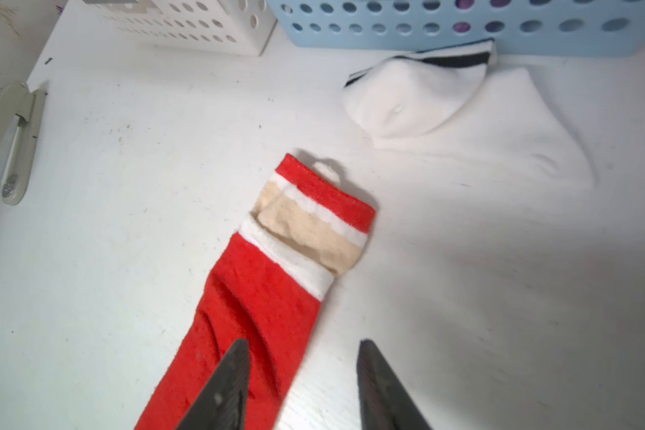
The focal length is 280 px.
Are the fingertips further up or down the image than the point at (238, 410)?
up
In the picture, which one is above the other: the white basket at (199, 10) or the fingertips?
the white basket at (199, 10)
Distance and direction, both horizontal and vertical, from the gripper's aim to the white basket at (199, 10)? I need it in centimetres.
left by 7.1 centimetres, up by 10.9 centimetres
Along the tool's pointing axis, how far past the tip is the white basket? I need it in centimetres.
16.8 centimetres
